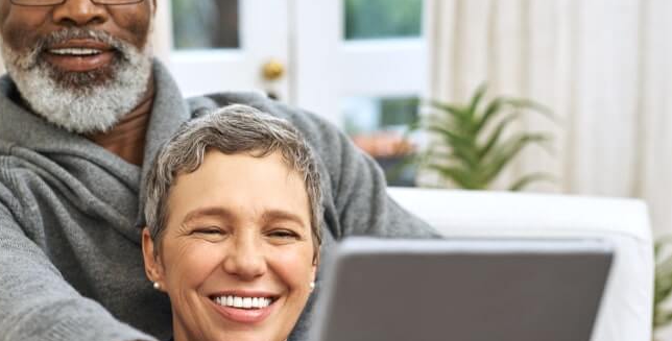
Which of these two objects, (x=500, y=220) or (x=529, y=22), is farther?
(x=529, y=22)

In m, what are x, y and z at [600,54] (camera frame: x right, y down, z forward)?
(0.67, -0.29, 2.64)

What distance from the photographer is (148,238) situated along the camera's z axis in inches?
53.0

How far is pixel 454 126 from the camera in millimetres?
2551

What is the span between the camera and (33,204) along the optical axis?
4.57 ft

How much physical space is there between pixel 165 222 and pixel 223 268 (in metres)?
0.13

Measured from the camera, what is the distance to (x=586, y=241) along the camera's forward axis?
0.75 m

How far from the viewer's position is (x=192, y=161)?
1.27 m

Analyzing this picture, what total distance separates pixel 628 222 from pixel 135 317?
79 centimetres

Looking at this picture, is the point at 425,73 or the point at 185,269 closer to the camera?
the point at 185,269

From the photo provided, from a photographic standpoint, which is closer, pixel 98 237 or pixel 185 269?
pixel 185 269

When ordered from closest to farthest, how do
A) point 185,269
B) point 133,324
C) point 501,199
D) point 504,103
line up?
point 185,269 → point 133,324 → point 501,199 → point 504,103

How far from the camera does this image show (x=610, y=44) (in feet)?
8.66

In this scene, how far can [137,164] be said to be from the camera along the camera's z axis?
1588 mm

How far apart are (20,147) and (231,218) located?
0.44 meters

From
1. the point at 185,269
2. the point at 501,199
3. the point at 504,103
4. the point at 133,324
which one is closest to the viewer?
the point at 185,269

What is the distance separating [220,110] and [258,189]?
18cm

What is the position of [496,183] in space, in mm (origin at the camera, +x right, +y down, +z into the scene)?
(418, 33, 2714)

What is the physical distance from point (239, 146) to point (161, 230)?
16cm

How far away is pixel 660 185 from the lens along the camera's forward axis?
2.68 meters

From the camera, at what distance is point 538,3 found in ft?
8.61

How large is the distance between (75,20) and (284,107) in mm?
367

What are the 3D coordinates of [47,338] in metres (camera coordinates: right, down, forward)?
(-0.25, 0.14, 0.86)
